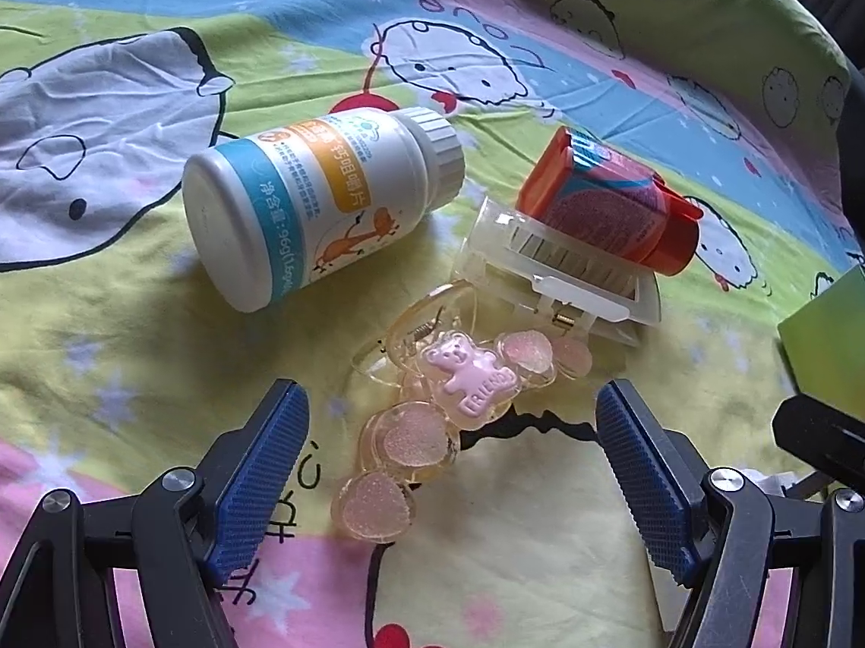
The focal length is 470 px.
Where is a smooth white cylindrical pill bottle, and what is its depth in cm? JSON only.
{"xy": [323, 206], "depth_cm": 12.7}
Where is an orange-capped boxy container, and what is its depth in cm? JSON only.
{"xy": [611, 214], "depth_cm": 18.6}
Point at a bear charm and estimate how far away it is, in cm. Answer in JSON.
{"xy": [469, 374], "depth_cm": 12.2}
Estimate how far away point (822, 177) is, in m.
0.513
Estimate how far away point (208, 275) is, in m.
0.145
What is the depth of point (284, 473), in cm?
9.6
